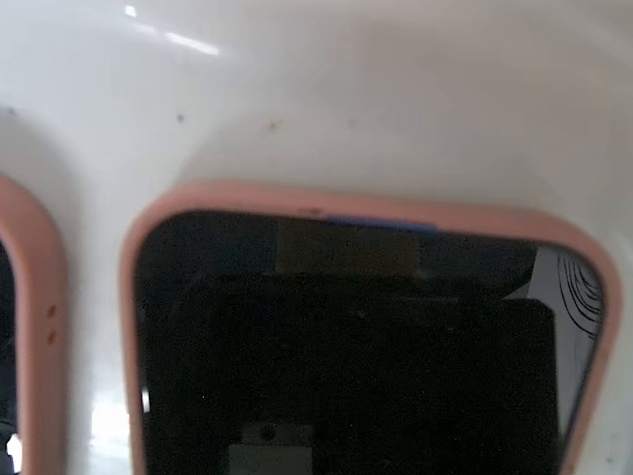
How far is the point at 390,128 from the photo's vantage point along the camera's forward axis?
6.7 cm

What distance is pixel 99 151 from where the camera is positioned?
70 mm

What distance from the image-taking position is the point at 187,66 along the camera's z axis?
0.065 meters

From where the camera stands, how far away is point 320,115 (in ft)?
0.218

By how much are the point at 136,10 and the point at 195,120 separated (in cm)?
1.4

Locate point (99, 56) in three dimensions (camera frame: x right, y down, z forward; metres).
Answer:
(-0.029, -0.023, 0.065)

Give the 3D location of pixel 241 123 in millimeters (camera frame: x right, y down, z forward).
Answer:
(-11, -15, 68)

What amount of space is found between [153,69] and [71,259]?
0.106 feet

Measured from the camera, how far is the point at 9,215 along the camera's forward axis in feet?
0.225

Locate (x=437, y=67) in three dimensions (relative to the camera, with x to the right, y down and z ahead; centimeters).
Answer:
(1.7, -2.1, 6.4)

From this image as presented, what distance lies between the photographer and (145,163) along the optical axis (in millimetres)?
71

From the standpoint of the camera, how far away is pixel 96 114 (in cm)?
6.9

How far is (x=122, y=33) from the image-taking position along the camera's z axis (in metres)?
0.064

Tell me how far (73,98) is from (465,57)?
55 mm

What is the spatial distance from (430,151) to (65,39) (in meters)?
0.052

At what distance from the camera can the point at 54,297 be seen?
0.076m
